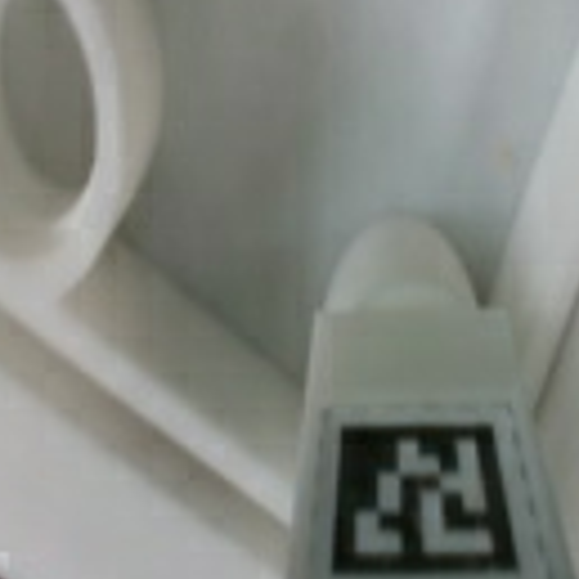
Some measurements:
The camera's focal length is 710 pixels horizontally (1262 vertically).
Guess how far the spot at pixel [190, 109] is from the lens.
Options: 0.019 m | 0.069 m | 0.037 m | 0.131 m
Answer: 0.131 m
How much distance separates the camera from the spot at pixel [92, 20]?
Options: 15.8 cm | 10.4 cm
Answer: 10.4 cm
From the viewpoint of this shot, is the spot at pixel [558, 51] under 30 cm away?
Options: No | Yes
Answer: Yes
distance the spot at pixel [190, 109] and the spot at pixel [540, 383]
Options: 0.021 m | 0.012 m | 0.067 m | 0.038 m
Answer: 0.067 m
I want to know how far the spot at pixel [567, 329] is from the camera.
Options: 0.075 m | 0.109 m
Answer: 0.109 m
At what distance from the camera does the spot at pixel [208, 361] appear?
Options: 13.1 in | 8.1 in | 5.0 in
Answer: 5.0 in
